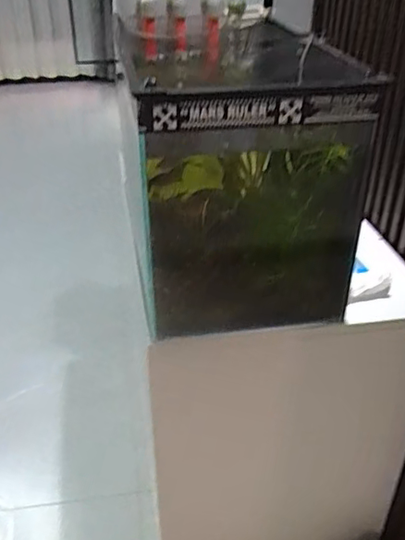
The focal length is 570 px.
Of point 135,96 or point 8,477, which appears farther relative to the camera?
point 8,477

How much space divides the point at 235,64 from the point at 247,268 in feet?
1.556

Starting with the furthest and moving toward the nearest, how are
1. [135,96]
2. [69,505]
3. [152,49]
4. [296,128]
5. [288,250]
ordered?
[69,505]
[152,49]
[288,250]
[296,128]
[135,96]

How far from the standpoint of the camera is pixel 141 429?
1672 mm

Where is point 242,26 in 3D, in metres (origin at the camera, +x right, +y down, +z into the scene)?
(0.080, -0.484, 1.157)

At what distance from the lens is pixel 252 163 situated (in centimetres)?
108.3

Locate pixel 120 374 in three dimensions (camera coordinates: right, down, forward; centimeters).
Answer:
(-27.1, 34.8, 185.8)

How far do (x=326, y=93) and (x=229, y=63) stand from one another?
0.519 meters

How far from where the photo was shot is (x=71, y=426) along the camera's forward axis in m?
1.698

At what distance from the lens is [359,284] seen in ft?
3.165

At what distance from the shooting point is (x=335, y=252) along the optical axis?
83.7 cm

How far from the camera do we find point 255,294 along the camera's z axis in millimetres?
882

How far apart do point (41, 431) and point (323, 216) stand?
1.231 m

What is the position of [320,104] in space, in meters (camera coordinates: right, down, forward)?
(0.142, -0.199, 0.695)

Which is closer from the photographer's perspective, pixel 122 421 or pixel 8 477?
pixel 8 477

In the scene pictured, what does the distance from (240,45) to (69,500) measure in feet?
3.868

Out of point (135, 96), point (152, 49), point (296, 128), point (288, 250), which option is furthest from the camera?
point (152, 49)

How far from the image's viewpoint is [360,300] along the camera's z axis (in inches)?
36.97

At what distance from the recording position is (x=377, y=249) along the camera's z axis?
105.8 centimetres

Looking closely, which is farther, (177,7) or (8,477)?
(8,477)

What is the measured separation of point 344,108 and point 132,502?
113.8 cm

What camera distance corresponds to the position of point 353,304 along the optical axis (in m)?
0.936

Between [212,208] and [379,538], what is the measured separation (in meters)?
0.770
